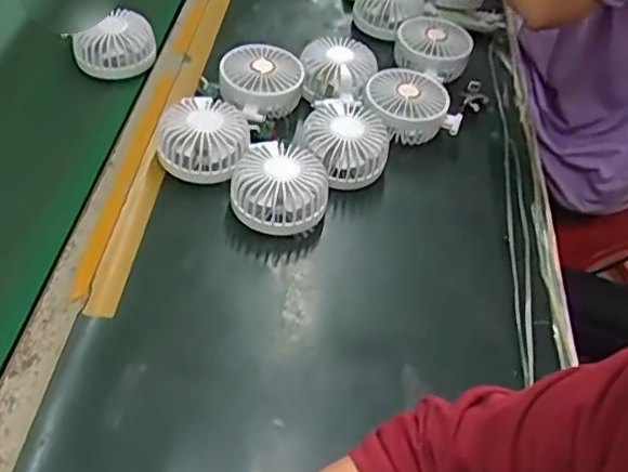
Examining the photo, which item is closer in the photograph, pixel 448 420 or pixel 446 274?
pixel 448 420

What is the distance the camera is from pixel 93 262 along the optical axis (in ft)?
1.787

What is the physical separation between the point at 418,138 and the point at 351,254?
0.173 metres

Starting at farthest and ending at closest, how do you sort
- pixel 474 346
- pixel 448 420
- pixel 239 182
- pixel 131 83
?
pixel 131 83 > pixel 239 182 > pixel 474 346 > pixel 448 420

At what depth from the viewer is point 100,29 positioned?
0.730 metres

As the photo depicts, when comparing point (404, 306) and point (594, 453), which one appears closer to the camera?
point (594, 453)

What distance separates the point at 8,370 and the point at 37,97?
14.60 inches

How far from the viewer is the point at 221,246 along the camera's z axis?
1.937ft

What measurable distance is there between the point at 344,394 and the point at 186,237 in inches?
7.59

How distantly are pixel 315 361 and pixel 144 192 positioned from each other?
22.0 cm

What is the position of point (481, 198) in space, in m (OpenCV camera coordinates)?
(0.163, -0.036, 0.645)

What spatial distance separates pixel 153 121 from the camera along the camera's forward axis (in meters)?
0.671

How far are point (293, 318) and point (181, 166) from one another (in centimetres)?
18.1

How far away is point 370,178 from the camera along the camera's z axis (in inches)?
24.98

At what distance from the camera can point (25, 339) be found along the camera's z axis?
0.499m

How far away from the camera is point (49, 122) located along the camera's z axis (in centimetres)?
74.8

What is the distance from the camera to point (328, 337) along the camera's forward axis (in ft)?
1.778

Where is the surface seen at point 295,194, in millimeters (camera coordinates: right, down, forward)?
(-16, -36, 575)

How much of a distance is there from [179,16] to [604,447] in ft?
2.534

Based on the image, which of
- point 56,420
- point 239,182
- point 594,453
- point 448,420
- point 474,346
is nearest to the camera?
point 594,453

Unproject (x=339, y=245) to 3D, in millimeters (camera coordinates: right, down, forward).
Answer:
(23, 8, 585)

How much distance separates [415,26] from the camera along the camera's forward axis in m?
0.745
